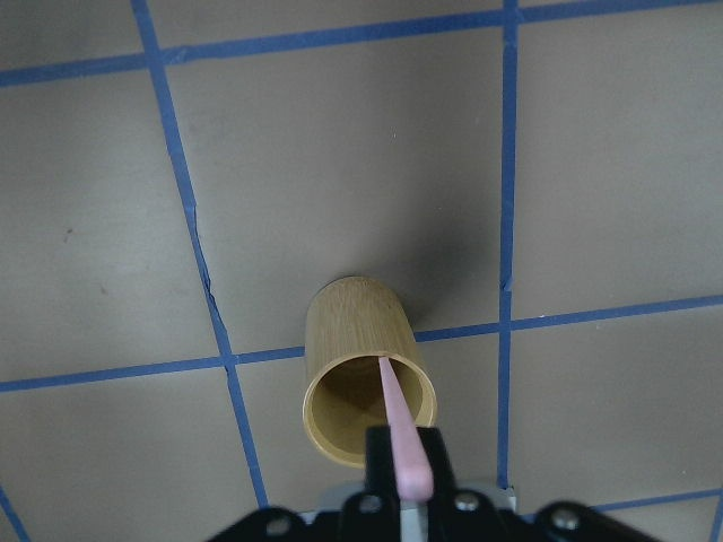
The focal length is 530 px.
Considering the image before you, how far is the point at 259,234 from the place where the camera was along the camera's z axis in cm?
40.0

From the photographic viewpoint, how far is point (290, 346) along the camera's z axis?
1.457 ft

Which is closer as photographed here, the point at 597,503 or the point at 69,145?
the point at 69,145

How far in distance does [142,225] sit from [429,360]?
258mm

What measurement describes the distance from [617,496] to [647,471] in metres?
0.041

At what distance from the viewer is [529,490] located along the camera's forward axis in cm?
53.1

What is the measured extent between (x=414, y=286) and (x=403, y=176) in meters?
0.091

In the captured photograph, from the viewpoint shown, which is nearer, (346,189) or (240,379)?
(346,189)

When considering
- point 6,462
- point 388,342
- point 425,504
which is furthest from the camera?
point 6,462

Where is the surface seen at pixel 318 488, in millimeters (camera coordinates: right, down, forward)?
(-45, 213, 514)

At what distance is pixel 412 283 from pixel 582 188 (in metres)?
0.148

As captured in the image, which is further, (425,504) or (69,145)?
(69,145)

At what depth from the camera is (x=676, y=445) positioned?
0.517 metres

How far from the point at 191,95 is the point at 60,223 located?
0.459ft

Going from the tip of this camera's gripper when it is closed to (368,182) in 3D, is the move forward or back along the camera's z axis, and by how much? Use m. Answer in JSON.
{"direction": "forward", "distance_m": 0.228}

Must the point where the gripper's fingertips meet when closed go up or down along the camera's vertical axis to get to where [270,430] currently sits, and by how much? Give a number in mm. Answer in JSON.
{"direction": "down", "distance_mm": 89}

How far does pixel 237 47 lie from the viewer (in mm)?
345

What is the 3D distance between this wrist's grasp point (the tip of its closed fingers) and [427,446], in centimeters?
1.9

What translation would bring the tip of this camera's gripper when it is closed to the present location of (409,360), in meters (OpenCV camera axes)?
(0.016, -0.002, 0.165)

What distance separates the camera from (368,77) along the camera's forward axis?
1.171 ft

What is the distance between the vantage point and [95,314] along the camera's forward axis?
0.422 metres

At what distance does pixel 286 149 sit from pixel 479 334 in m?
0.222

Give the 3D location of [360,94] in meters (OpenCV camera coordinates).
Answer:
(-0.002, -0.122, 0.361)

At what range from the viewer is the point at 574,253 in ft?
1.384

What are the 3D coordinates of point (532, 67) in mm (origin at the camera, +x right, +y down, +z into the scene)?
(116, -140, 360)

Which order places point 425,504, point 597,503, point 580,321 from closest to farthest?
1. point 425,504
2. point 580,321
3. point 597,503

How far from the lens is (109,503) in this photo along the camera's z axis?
507 mm
